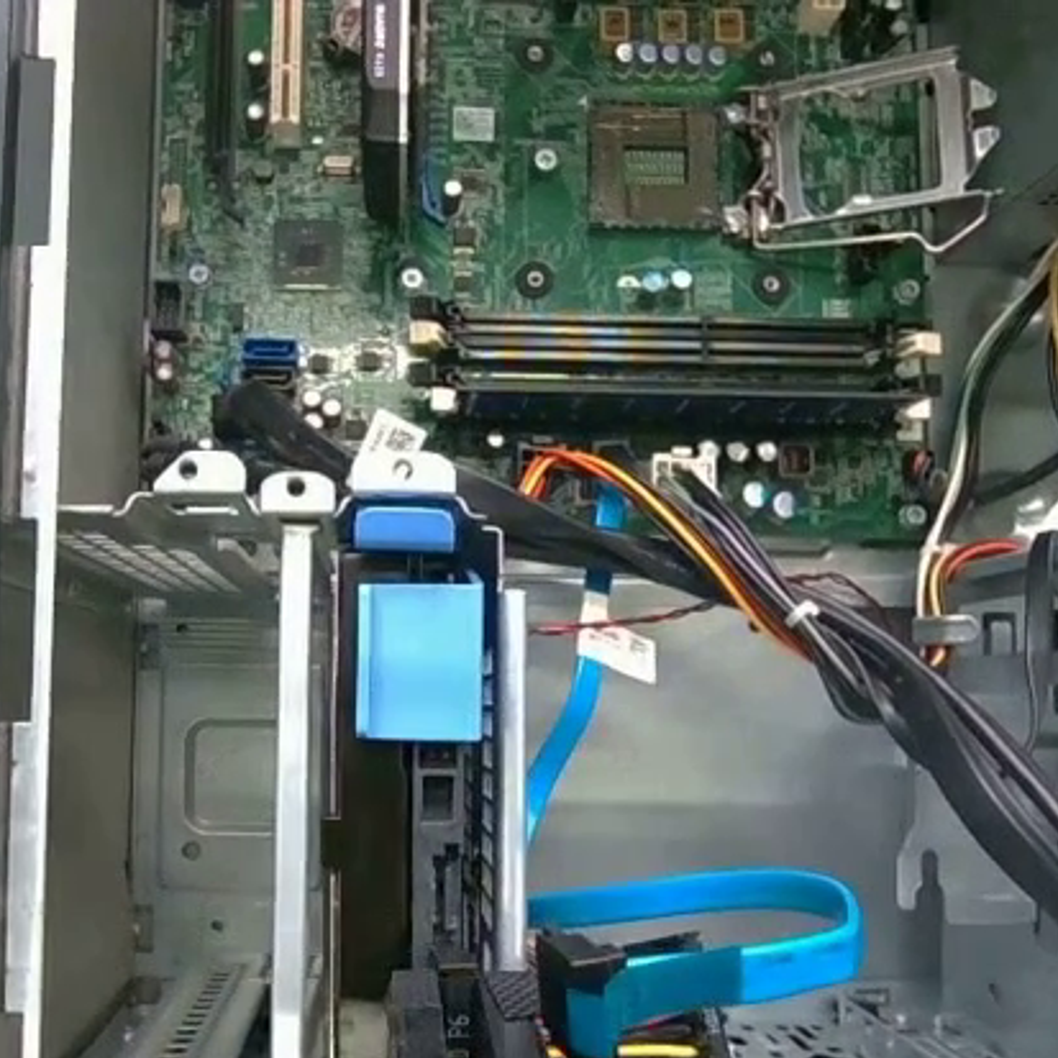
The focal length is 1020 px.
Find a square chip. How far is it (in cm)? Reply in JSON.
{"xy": [308, 244], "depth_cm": 31.8}
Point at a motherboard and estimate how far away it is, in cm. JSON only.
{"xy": [449, 216], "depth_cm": 32.0}
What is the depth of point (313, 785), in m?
0.17
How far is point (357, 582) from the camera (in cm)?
17.4
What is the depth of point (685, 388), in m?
0.29
